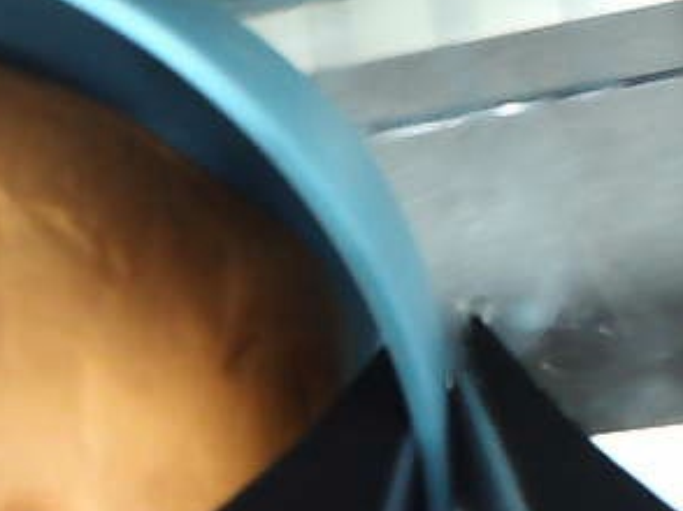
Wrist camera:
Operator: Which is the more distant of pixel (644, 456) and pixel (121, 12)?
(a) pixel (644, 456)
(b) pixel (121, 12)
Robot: a
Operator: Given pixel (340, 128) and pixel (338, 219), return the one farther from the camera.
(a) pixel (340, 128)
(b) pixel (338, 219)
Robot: a
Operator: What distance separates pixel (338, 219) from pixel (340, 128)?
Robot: 2.8 cm
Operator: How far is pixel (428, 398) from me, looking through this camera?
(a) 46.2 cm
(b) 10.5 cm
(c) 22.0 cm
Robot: b
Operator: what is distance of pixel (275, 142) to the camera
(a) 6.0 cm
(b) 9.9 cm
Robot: b
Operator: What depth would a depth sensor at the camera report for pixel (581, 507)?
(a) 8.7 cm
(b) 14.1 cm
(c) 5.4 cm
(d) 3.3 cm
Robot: a
